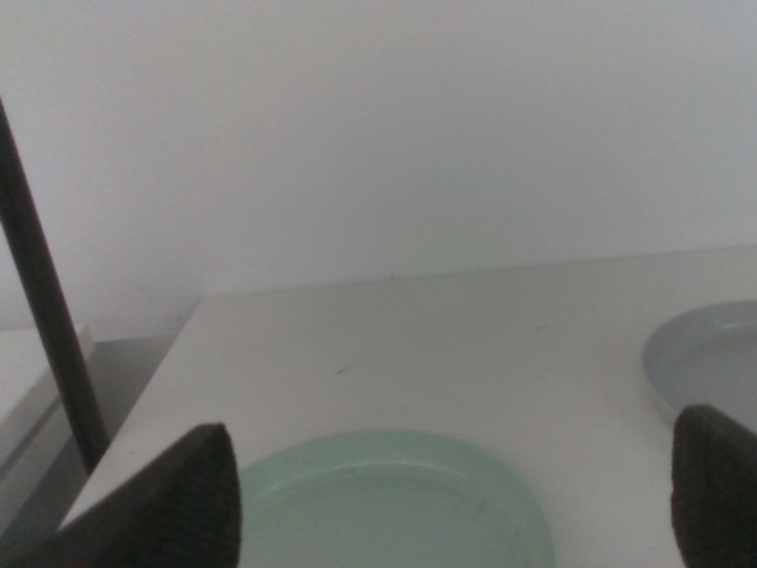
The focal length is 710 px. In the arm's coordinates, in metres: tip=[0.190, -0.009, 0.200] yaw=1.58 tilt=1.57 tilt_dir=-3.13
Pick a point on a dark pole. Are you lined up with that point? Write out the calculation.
Dark pole: pixel (19, 236)
Where the gripper would land, going straight down: below the picture
Error right in the picture ≈ -0.234 m
Error up in the picture ≈ 0.280 m
Picture right, in the arm's axes = (cos(yaw), sin(yaw)) = (cos(1.58), sin(1.58)) = (-0.009, 1.000)
Picture up, in the arm's axes = (-sin(yaw), cos(yaw)) = (-1.000, -0.009)
Move = error right * picture right + error up * picture up = -0.234 * (-0.009, 1.000) + 0.280 * (-1.000, -0.009) = (-0.278, -0.237) m
Target = tip + move = (0.190, -0.009) + (-0.278, -0.237) = (-0.088, -0.246) m
Length of the move = sqrt((-0.278)^2 + (-0.237)^2) = 0.365 m
Lined up (within 0.02 m)? 0.365 >= 0.02, so no
